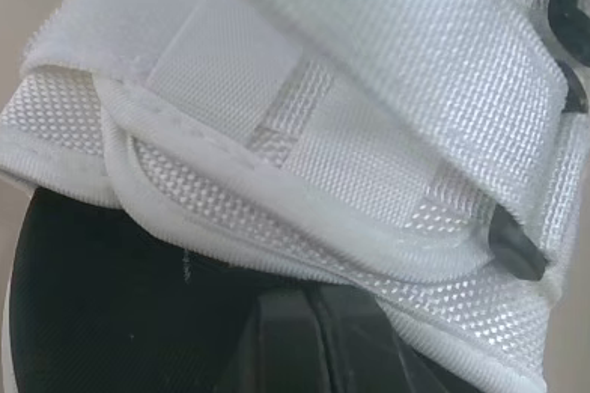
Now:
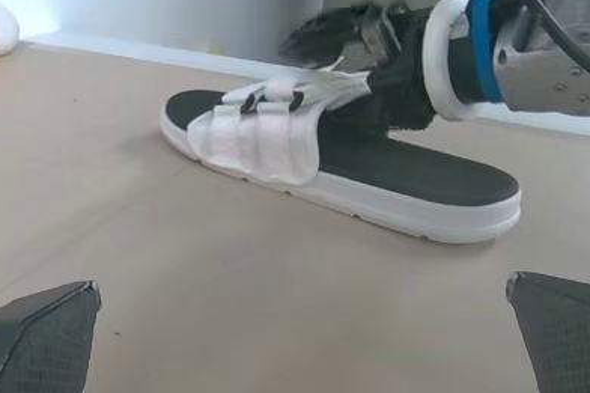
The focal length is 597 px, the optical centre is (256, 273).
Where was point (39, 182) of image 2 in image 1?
out of view
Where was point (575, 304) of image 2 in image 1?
on the gripper
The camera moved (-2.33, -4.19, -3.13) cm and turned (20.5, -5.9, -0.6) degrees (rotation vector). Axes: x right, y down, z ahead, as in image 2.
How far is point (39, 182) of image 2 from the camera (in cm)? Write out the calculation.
Match in image 1: out of view, so can't triangulate
Depth by eye ~ 38.4 cm
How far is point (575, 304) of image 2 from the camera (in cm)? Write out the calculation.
Match in image 1: it moves with the camera, so can't triangulate
Depth by eye ~ 8.1 cm
